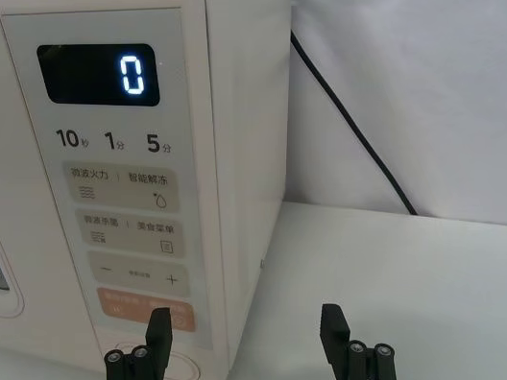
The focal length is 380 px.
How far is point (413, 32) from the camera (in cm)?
35.0
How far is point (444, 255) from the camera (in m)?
0.382
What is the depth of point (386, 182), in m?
0.442
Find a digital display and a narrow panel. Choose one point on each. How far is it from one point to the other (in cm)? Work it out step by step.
Digital display: pixel (99, 76), depth: about 15.4 cm
Narrow panel: pixel (119, 162), depth: about 17.2 cm
Gap in the image plane: about 3.4 cm
Depth gap = 17.2 - 15.4 = 1.8 cm
Distance = sqrt(gap in the image plane^2 + depth gap^2) = sqrt(3.4^2 + 1.8^2) = 3.8 cm
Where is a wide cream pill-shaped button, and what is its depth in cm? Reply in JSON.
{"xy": [179, 368], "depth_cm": 23.6}
